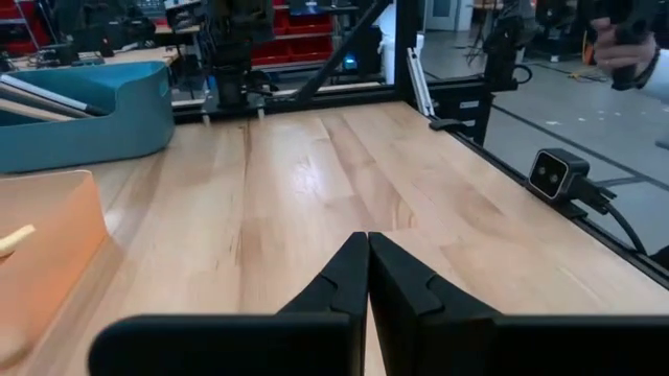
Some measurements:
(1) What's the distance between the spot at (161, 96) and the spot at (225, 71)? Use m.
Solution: Best guess: 0.138 m.
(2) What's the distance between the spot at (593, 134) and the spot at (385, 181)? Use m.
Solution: Best guess: 3.083 m.
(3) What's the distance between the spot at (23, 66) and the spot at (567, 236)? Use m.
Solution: Best guess: 2.314 m.
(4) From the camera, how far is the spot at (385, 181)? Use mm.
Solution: Its depth is about 439 mm.
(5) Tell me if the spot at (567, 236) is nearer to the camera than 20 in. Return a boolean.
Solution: true
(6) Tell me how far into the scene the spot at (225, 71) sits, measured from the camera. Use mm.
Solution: Looks like 644 mm.
